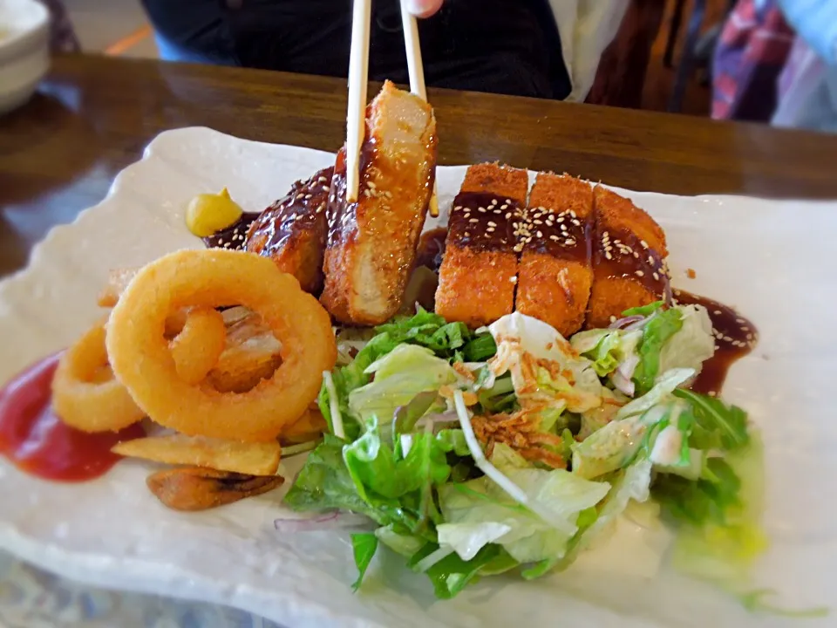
In this picture, how far from the camera is the onion ring located at (x=211, y=292)? Reply in plain English. It's roughly 31.7 centimeters from the lens.
How much farther away does the surface at (x=166, y=201) sit than the breaded pork cutlet located at (x=381, y=210)? Reply in plain English. It's 7.8 centimeters farther away.
What is the distance between the french fry located at (x=205, y=453) and the lettuce leaf located at (x=512, y=519), measured point to point? Reply in plain English. Looks like 10.5 centimeters.
I need to know if the sliced red onion located at (x=326, y=522) is closer than 50 centimeters to the camera. True or false? true
is the french fry located at (x=205, y=453) closer than 48 centimeters to the camera
True or false? true
how far is the breaded pork cutlet located at (x=381, y=210) from the onion ring located at (x=211, y=292) in real life
Reply in plain English. Roughly 7.4 centimeters in a straight line.
